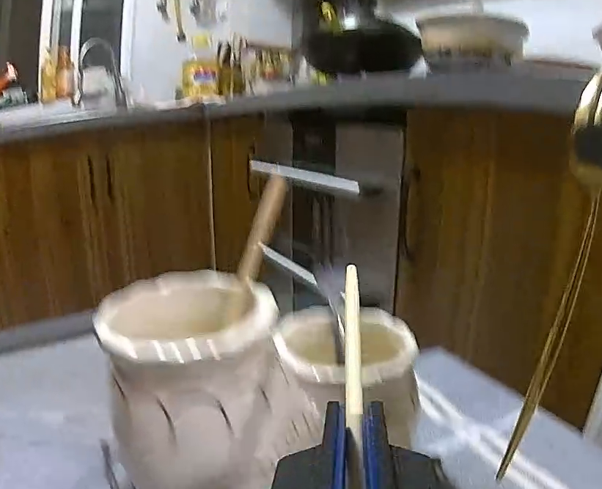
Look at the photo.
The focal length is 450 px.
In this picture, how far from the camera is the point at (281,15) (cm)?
189.6 cm

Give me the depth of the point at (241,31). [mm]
1898 mm

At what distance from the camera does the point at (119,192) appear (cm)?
148.8 cm

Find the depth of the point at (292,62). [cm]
185.1 cm

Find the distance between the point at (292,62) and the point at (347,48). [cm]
81.4 cm

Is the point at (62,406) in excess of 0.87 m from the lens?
yes

